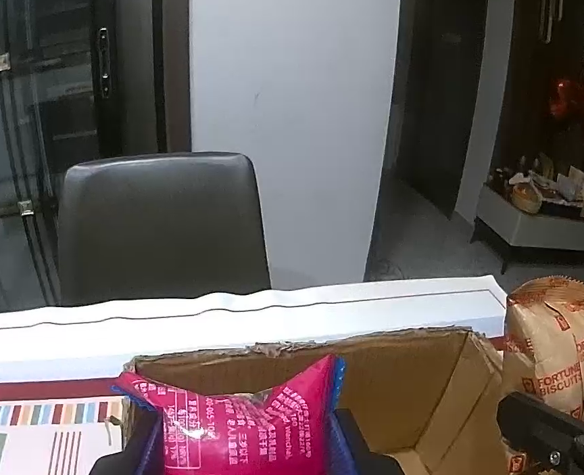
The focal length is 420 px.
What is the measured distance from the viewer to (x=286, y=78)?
112.1 centimetres

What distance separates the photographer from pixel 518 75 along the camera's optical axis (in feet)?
6.654

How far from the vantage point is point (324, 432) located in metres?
0.099

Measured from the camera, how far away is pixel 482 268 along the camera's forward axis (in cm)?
219.0

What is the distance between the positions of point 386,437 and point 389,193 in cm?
288.9

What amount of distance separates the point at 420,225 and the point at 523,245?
71.6 cm

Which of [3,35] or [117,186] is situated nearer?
[117,186]

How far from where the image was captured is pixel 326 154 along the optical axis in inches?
49.46

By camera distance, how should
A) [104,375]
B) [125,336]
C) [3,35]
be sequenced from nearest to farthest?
1. [104,375]
2. [125,336]
3. [3,35]

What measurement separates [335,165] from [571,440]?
121.6cm

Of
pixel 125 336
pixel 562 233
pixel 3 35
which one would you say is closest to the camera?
pixel 125 336

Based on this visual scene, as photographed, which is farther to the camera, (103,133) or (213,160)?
(103,133)

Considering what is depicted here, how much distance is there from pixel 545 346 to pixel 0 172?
1479 millimetres

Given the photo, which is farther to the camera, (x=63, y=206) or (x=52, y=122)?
(x=52, y=122)

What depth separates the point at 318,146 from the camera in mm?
1240

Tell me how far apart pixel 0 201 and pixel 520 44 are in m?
2.609

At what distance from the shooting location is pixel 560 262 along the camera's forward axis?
2.310 metres

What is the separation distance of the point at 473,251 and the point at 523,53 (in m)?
1.249

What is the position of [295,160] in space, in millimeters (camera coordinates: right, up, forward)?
(12, 232, 1244)

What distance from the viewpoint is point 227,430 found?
0.291 ft

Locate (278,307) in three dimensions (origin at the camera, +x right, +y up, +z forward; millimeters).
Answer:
(-17, -89, 528)

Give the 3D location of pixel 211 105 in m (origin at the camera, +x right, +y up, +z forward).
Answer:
(-0.215, 0.376, 1.111)

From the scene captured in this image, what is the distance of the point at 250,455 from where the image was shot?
87 mm
